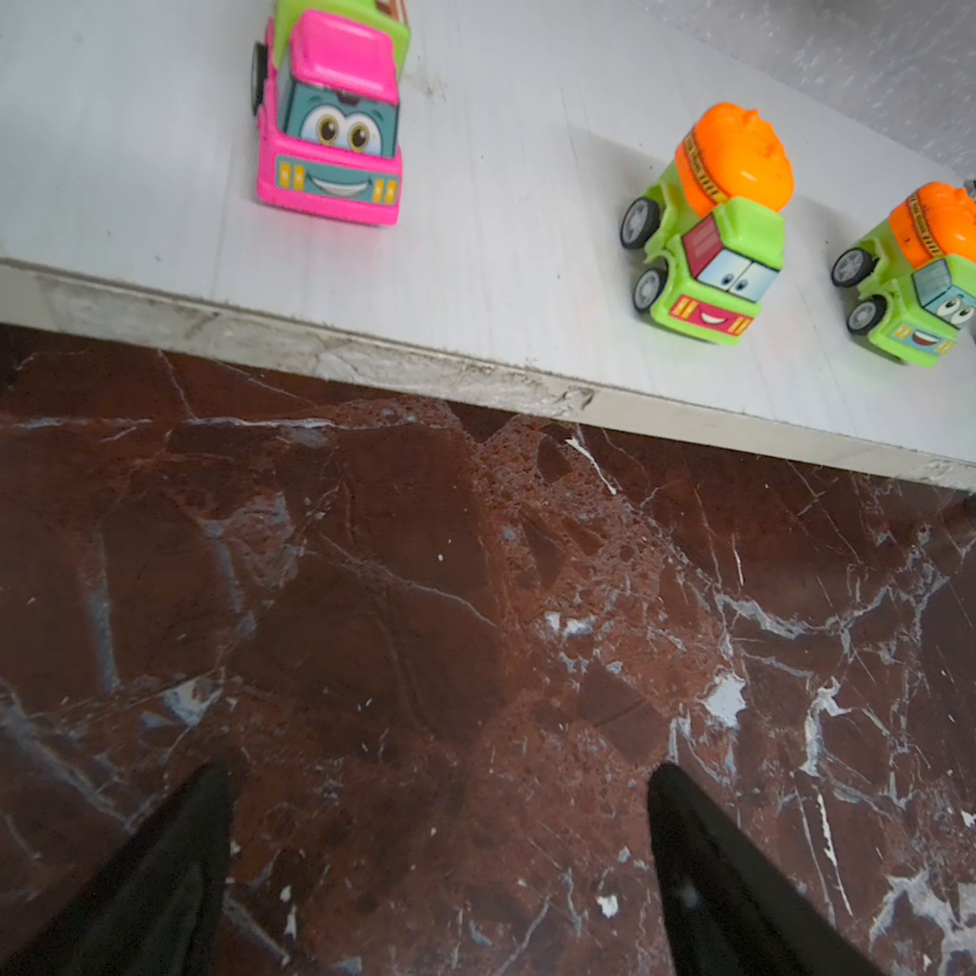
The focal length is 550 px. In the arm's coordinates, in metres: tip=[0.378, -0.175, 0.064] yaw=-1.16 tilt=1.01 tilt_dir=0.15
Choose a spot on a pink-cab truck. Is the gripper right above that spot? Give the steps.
Pink-cab truck: at (332, 52)
Going straight down, the gripper lands at: (361, 803)
Offset right in the image ~ -0.037 m
Offset up in the image ~ 0.112 m
Image right, in the arm's axes = (cos(yaw), sin(yaw)) = (cos(-1.16), sin(-1.16)) = (0.399, -0.917)
Image up, in the arm's axes = (-sin(yaw), cos(yaw)) = (0.917, 0.399)
Move = offset right * image right + offset up * image up = -0.037 * (0.399, -0.917) + 0.112 * (0.917, 0.399) = (0.088, 0.079) m
New position = tip + move = (0.378, -0.175) + (0.088, 0.079) = (0.466, -0.096) m
Distance to move = sqrt(0.088**2 + 0.079**2) = 0.118 m
Lined up (within 0.02 m)? 0.118 >= 0.02, so no
